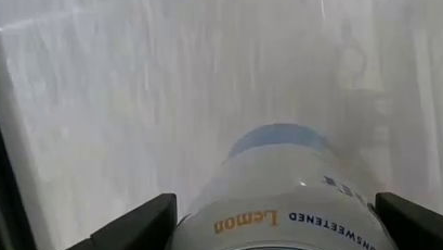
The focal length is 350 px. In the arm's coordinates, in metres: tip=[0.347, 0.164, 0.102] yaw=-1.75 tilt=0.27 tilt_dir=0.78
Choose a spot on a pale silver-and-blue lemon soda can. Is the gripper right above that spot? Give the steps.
Pale silver-and-blue lemon soda can: pixel (289, 244)
Spot straight below the gripper: (280, 211)
Offset right in the picture ≈ 0.007 m
Offset up in the picture ≈ 0.007 m (measured in the arm's xy plane; from this camera angle, the point appears below the landing spot)
Picture right, in the arm's axes = (cos(yaw), sin(yaw)) = (cos(-1.75), sin(-1.75)) = (-0.178, -0.984)
Picture up, in the arm's axes = (-sin(yaw), cos(yaw)) = (0.984, -0.178)
Move = offset right * picture right + offset up * picture up = 0.007 * (-0.178, -0.984) + 0.007 * (0.984, -0.178) = (0.006, -0.008) m
Goal = tip + move = (0.347, 0.164) + (0.006, -0.008) = (0.353, 0.156) m
Length of the move = sqrt(0.006^2 + (-0.008)^2) = 0.010 m
Lined up (within 0.02 m)? 0.010 < 0.02, so yes
